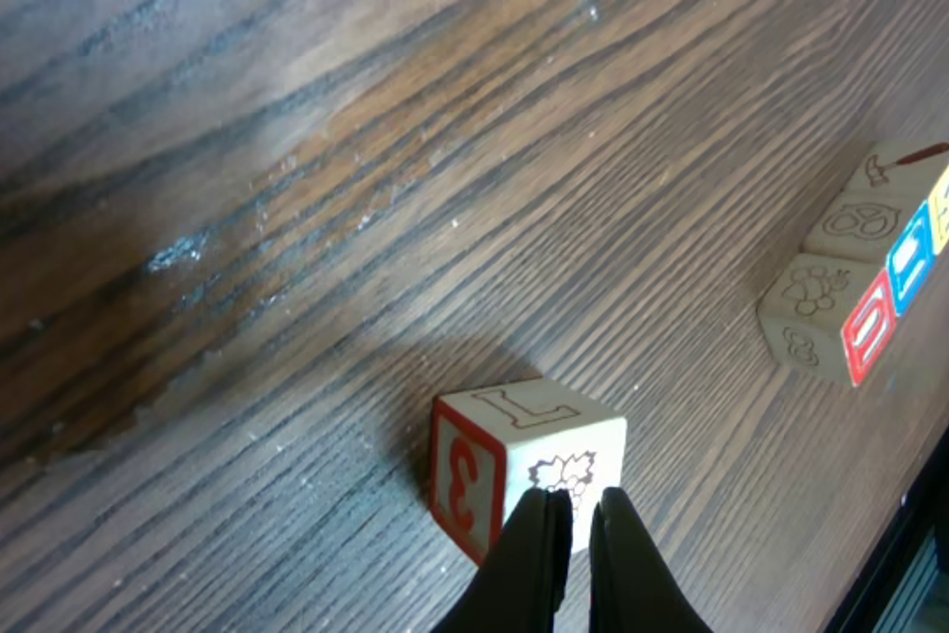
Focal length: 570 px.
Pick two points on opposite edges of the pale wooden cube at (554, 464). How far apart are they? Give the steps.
Real size ≈ 4.1 cm
Edge pixels: (434, 481), (623, 455)
Apparent size = √((623 − 434)² + (481 − 455)²) = 191 px
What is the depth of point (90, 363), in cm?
8.6
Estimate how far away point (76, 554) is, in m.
0.090
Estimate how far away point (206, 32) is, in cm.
8.5
